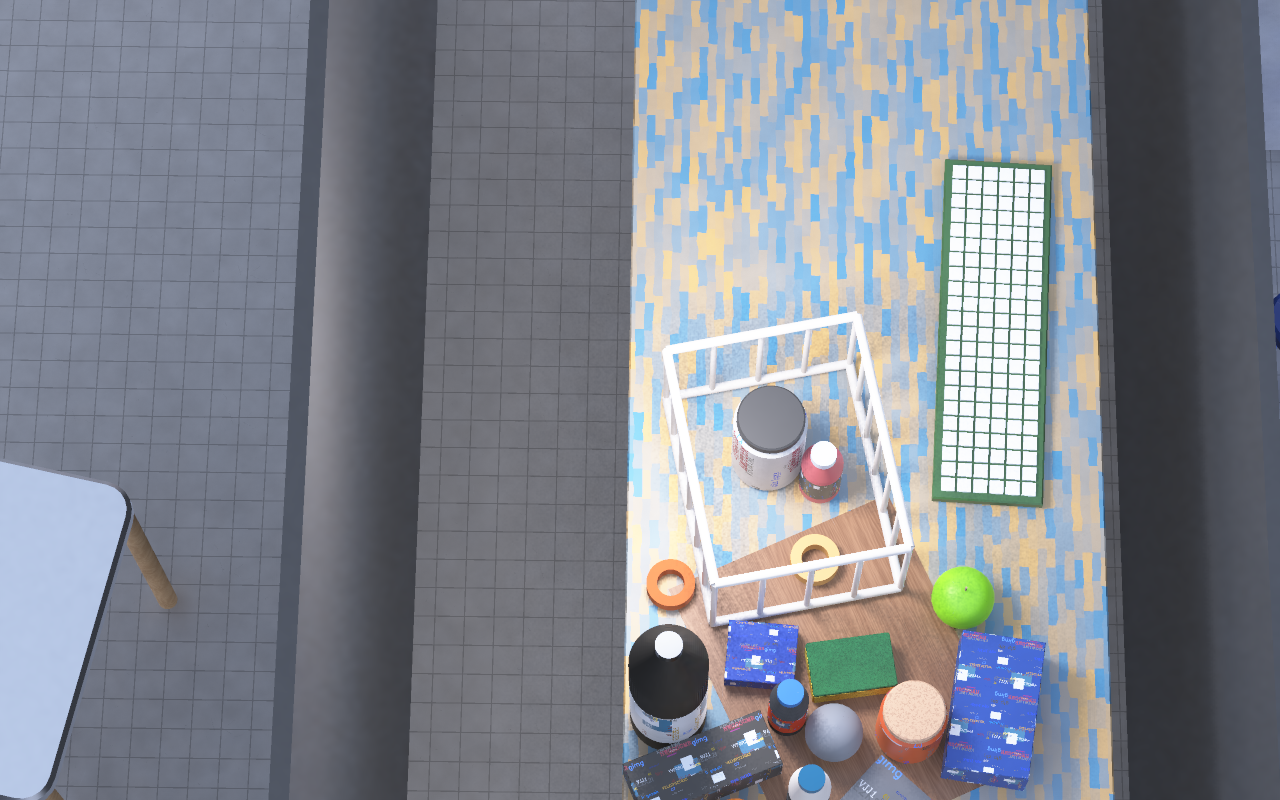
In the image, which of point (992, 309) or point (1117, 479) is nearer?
point (992, 309)

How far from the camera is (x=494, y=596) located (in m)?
4.715

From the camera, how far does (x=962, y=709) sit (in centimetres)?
370.5

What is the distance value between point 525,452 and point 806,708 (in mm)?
1192

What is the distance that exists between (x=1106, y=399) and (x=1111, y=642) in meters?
0.369

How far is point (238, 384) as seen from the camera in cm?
482.4

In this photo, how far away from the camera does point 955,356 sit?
12.767ft

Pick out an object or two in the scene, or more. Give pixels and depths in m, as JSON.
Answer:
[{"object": "box", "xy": [993, 710], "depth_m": 3.704}]

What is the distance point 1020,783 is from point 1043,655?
14.8 centimetres

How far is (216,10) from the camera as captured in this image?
16.480 ft

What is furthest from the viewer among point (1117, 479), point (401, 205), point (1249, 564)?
point (1117, 479)

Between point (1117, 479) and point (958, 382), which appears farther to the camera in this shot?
point (1117, 479)

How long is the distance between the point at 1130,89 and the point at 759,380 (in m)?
1.070

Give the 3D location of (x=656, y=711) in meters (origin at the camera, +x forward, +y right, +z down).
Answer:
(3.581, 0.018, 0.341)

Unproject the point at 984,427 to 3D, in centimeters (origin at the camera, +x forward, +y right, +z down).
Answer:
(386.2, 40.7, 3.2)

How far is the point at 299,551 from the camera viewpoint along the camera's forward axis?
3.262 metres

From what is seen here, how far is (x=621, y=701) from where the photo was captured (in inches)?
183.61

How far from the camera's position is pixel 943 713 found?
3659 mm
